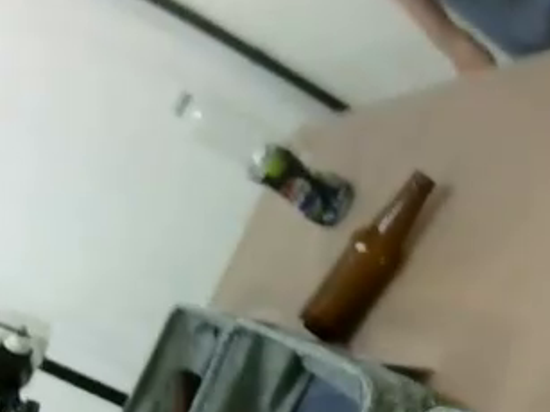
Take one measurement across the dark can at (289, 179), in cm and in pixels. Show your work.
Actual size ≈ 13.6 cm
Opposite edges: (252, 159), (347, 210)
Size in pixels = √((347 - 252)² + (210 - 159)²) = 108 px
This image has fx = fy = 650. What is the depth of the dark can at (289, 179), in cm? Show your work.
Distance from the camera = focal length · actual size / size in pixels = 650 · 13.6 / 108 = 81.9 cm
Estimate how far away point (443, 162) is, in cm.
64.7
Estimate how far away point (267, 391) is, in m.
0.69
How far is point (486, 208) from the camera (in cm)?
54.7
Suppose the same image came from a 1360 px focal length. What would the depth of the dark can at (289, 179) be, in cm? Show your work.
Distance from the camera = focal length · actual size / size in pixels = 1360 · 13.6 / 108 = 171.3 cm
